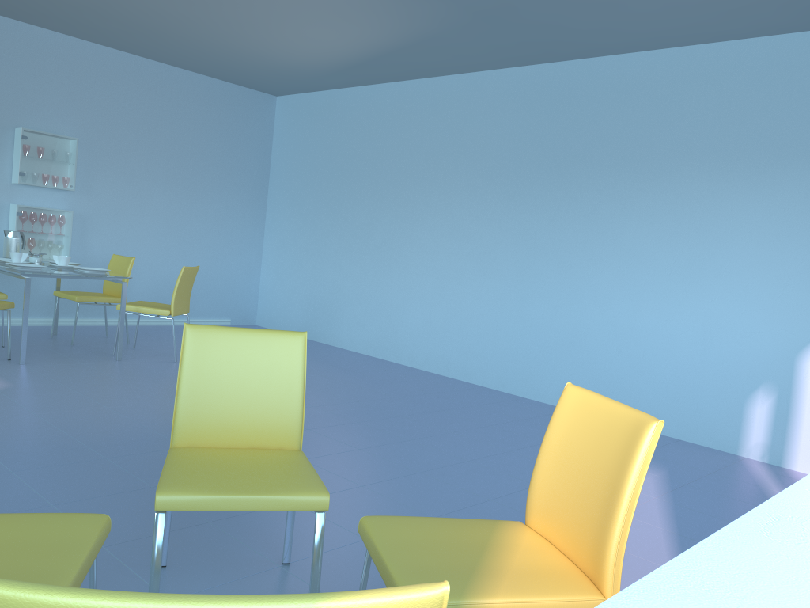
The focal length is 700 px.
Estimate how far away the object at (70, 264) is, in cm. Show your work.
Edge pixels: (48, 263), (81, 265)
Physical size ~ 25.3 cm
Apparent size = sqrt((81 - 48)**2 + (265 - 263)**2) = 33 px
Depth = focal length * physical size / apparent size = 700 * 25.3 / 33 = 536.7 cm
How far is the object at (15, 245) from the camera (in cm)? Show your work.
Edge pixels: (8, 230), (8, 258)
Physical size ~ 21.1 cm
Apparent size = 258 - 230 = 28 px
Depth = focal length * physical size / apparent size = 700 * 21.1 / 28 = 527.5 cm
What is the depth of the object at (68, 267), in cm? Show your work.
Edge pixels: (50, 265), (79, 266)
Physical size ~ 21.5 cm
Apparent size = sqrt((79 - 50)**2 + (266 - 265)**2) = 29 px
Depth = focal length * physical size / apparent size = 700 * 21.5 / 29 = 519.0 cm
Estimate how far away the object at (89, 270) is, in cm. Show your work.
Edge pixels: (74, 268), (108, 272)
Physical size ~ 24.7 cm
Apparent size = sqrt((108 - 74)**2 + (272 - 268)**2) = 34 px
Depth = focal length * physical size / apparent size = 700 * 24.7 / 34 = 508.5 cm
